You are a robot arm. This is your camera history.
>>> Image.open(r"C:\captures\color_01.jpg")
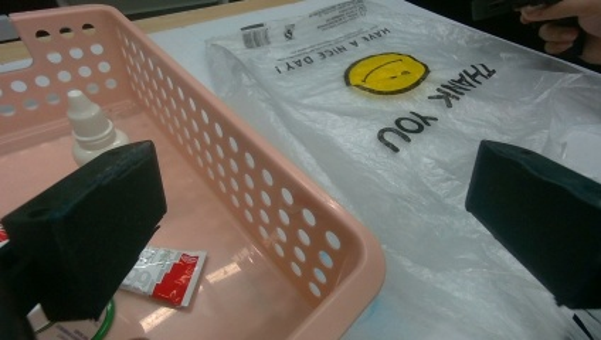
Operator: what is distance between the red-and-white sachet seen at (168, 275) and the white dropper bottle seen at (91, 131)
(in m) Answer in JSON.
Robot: {"answer_m": 0.09}
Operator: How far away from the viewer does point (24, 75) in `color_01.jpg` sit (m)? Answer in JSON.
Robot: {"answer_m": 0.23}
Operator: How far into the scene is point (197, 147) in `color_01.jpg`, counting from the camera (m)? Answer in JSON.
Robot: {"answer_m": 0.21}
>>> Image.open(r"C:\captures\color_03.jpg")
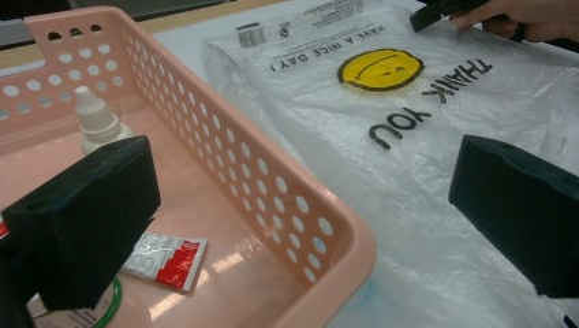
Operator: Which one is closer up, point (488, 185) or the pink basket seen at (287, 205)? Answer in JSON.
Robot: {"answer": "point (488, 185)"}
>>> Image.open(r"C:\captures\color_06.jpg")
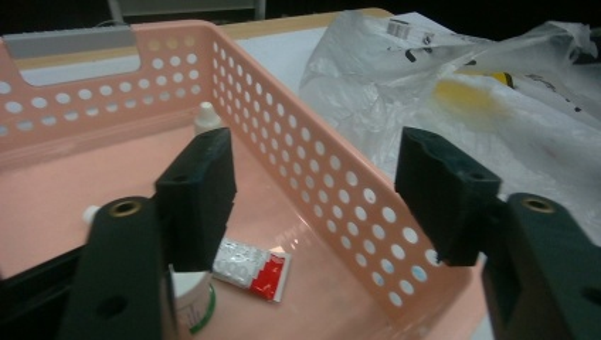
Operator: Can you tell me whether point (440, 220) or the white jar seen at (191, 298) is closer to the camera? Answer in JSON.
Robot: {"answer": "point (440, 220)"}
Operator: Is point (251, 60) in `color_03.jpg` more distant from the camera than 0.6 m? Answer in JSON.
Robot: {"answer": false}
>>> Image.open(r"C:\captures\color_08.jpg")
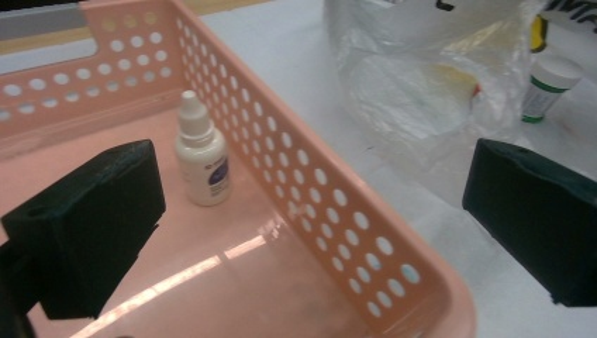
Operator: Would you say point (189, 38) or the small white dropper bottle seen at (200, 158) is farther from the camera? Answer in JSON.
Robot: {"answer": "point (189, 38)"}
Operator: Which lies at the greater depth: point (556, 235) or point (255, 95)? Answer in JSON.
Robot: {"answer": "point (255, 95)"}
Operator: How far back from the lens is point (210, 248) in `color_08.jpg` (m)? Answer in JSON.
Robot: {"answer_m": 0.19}
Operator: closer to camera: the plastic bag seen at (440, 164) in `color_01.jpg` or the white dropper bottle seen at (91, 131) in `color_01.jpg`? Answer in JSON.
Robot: {"answer": "white dropper bottle"}
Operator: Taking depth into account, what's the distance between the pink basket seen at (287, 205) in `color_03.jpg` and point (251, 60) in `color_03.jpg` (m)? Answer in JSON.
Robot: {"answer_m": 0.26}
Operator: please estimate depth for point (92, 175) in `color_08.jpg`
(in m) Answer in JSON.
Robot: {"answer_m": 0.06}
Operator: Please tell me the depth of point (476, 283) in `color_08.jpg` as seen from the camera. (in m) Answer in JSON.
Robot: {"answer_m": 0.19}
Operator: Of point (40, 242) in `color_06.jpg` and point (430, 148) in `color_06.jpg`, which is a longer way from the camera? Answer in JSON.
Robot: {"answer": "point (40, 242) in `color_06.jpg`"}
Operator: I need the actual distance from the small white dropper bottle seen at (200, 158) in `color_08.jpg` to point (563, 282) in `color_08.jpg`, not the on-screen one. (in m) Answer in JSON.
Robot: {"answer_m": 0.16}
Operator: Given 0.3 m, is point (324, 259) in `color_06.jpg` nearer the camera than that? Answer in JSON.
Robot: {"answer": true}
